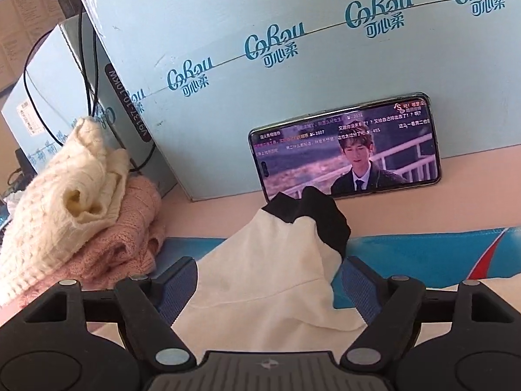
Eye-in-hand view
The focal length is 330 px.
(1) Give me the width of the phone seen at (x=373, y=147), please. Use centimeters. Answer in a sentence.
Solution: Side to side, the width of the phone seen at (x=373, y=147) is about 7.5 centimetres.
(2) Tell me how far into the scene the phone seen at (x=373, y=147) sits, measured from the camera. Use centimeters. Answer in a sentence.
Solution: The image puts the phone seen at (x=373, y=147) at a depth of 26.0 centimetres.
